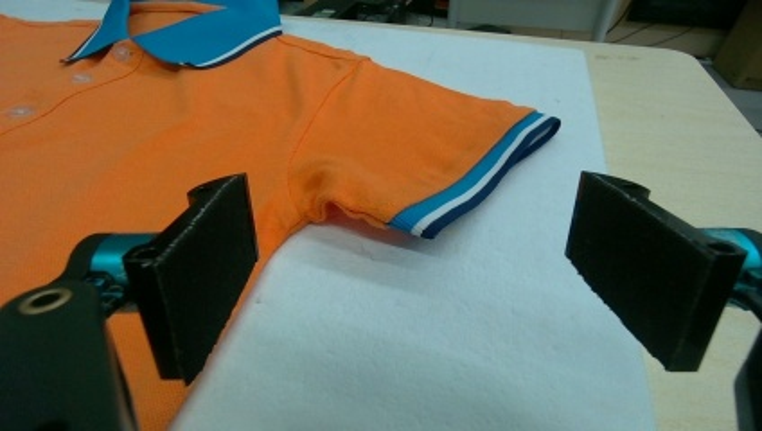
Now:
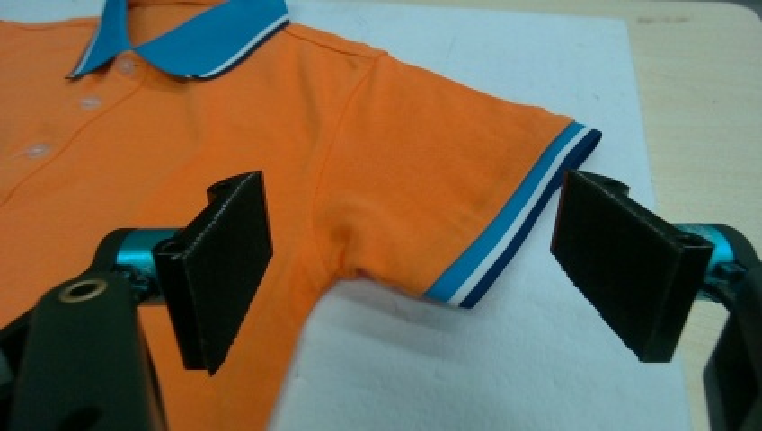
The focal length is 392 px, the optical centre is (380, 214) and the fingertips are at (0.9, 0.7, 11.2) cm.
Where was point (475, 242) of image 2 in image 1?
[441, 192]
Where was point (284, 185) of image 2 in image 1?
[264, 149]
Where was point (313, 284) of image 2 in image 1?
[283, 223]
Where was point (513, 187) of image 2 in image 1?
[478, 156]
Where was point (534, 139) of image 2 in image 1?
[499, 122]
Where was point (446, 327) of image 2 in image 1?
[410, 265]
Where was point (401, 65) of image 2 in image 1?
[381, 68]
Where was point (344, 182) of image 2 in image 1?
[321, 148]
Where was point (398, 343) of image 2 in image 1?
[362, 277]
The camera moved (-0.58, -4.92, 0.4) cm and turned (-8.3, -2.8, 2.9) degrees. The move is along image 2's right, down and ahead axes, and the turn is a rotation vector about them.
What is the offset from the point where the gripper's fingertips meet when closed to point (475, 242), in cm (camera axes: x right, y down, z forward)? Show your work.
In image 1: (441, 192)
Lens distortion: small
Corrected for the turn = (441, 192) rotated by (8.3, 2.8, -2.9) degrees = (460, 130)
Shift in y = 130 - 242 = -112 px
Pixels from centre = 130 - 214 = -84 px
Depth = (focal length * move down - pixels from centre * move ahead) / shift = (392 * (-4.92) - (-84) * 0.4) / (-112) = (-1928.64 - (-33.6)) / (-112) = -1895.04 / (-112) = 16.9 cm
Right of the camera = (x - centre x) * depth / focal length = (475 - 380) * 16.9 / 392 = 4.1 cm
Down from the camera = (y - centre y) * depth / focal length = (242 - 214) * 16.9 / 392 = 1.2 cm
Offset = (right, down, depth) - fingertips = (4.1, 1.2, 16.9) - (0.9, 0.7, 11.2) = (3.2, 0.5, 5.7) cm
Is that point where the fingertips would close? no
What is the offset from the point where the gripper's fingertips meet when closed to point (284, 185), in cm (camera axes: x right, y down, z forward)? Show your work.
In image 1: (264, 149)
Lens distortion: small
Corrected for the turn = (264, 149) rotated by (8.3, 2.8, -2.9) degrees = (276, 96)
Shift in y = 96 - 185 = -89 px
Pixels from centre = 96 - 214 = -118 px
Depth = (focal length * move down - pixels from centre * move ahead) / shift = (392 * (-4.92) - (-118) * 0.4) / (-89) = (-1928.64 - (-47.2)) / (-89) = -1881.44 / (-89) = 21.1 cm
Right of the camera = (x - centre x) * depth / focal length = (284 - 380) * 21.1 / 392 = -5.2 cm
Down from the camera = (y - centre y) * depth / focal length = (185 - 214) * 21.1 / 392 = -1.6 cm
Offset = (right, down, depth) - fingertips = (-5.2, -1.6, 21.1) - (0.9, 0.7, 11.2) = (-6.1, -2.3, 9.9) cm
Is that point where the fingertips would close? no
